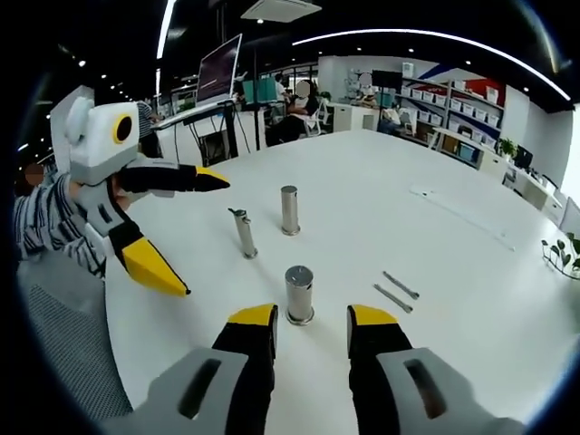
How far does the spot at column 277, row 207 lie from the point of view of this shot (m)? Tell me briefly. The distance between the lens and the spot at column 277, row 207 is 0.311 metres.
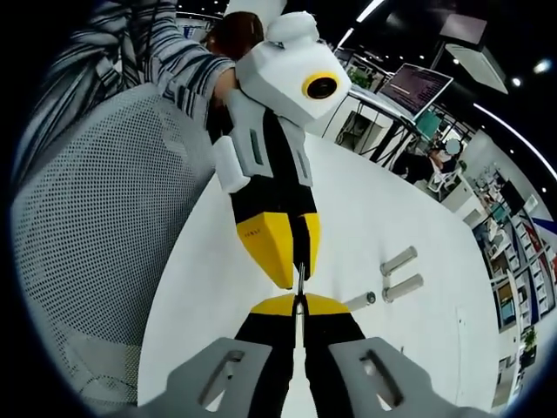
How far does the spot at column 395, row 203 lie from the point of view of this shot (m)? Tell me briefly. The distance between the lens and the spot at column 395, row 203 is 0.412 metres.
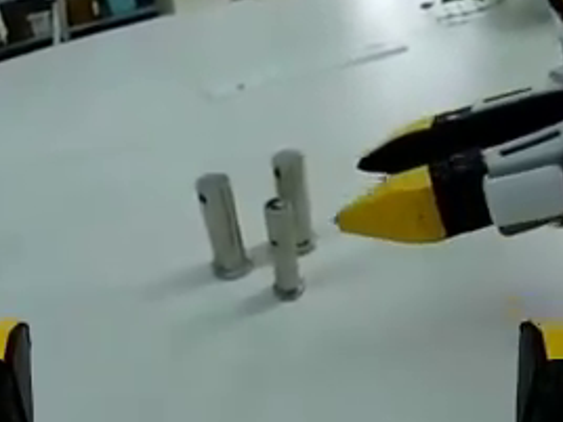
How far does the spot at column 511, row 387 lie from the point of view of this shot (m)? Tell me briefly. The distance between the lens and the spot at column 511, row 387 is 0.187 metres.
